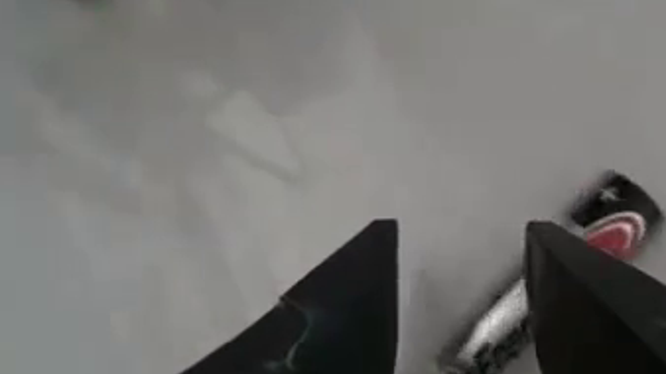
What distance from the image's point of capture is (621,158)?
128 mm

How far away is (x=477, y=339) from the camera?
126 millimetres

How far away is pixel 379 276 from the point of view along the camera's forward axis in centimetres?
8.3

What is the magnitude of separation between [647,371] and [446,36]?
101 mm

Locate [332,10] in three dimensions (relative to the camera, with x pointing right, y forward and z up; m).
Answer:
(0.000, 0.157, 0.044)

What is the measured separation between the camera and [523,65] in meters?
0.139

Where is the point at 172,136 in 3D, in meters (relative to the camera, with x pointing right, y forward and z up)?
(-0.039, 0.159, 0.012)

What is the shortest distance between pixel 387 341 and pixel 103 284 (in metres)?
0.091

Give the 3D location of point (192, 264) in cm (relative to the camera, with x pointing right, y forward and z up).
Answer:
(-3.1, 14.8, -1.7)

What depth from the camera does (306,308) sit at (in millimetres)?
73

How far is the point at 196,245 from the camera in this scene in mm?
150

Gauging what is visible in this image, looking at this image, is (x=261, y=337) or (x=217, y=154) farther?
(x=217, y=154)

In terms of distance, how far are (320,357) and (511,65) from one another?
0.098 metres

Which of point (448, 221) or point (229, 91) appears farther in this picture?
point (229, 91)

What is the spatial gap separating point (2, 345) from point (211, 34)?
87 millimetres

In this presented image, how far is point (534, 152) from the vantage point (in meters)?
0.133

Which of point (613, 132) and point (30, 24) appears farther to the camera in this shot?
point (30, 24)

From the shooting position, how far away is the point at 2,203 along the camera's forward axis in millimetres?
168

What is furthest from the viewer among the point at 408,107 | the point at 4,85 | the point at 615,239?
the point at 4,85

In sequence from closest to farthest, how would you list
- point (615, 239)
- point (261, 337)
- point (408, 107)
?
point (261, 337) < point (615, 239) < point (408, 107)

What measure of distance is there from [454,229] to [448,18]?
0.167ft

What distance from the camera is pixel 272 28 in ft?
0.526

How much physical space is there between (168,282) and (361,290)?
82 millimetres
